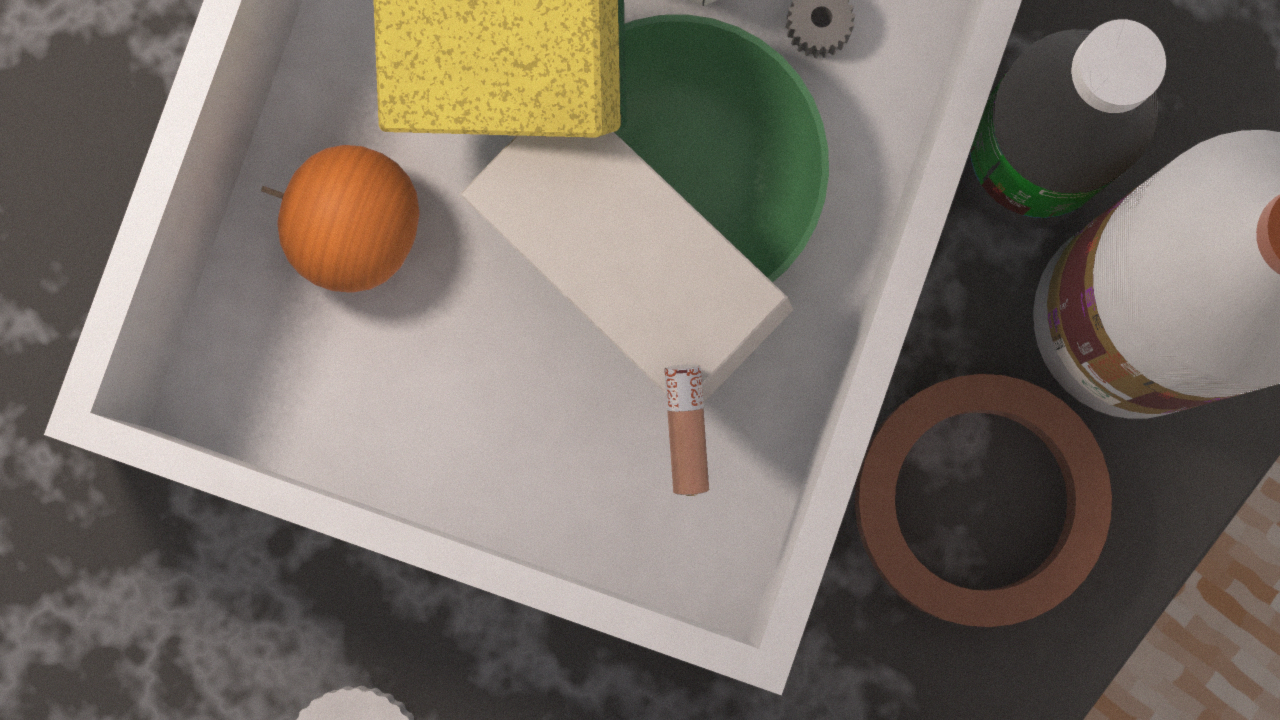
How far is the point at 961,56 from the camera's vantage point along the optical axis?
106.3 centimetres

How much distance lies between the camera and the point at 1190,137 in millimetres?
1159

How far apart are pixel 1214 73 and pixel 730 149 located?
0.213 meters

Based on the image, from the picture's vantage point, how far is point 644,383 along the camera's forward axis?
114.9 cm

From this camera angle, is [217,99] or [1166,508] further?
[1166,508]

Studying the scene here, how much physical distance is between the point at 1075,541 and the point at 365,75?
1.189 ft

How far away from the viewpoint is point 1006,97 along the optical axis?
101.7cm

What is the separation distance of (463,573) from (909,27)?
320mm

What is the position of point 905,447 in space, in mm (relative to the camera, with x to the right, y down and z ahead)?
(111, 37, 1125)

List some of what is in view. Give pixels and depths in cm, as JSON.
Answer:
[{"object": "box", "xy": [629, 254], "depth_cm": 107.1}, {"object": "battery", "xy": [686, 429], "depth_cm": 104.9}]

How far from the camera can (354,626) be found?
3.754ft

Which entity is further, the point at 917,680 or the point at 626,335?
the point at 917,680

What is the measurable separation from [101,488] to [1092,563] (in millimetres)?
422

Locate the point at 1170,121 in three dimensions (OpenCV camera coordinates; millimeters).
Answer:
(229, -103, 1159)

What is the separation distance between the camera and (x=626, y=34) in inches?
44.40

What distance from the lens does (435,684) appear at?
114.2cm

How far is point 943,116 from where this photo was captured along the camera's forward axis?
1041 millimetres

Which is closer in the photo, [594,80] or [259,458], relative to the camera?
[594,80]
